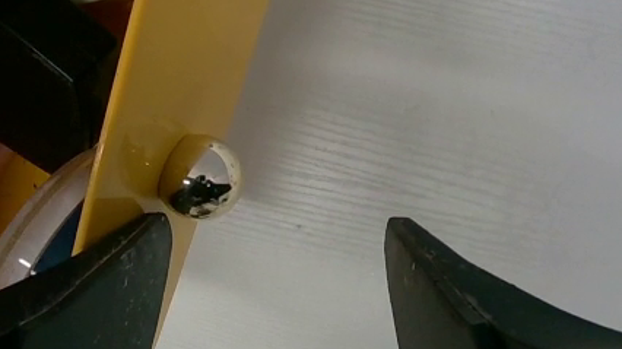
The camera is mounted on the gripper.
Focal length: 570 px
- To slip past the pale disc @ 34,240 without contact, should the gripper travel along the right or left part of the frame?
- right
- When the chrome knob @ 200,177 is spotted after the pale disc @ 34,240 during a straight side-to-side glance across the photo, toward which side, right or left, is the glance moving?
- right
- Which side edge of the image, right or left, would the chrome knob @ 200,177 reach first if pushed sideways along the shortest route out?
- left
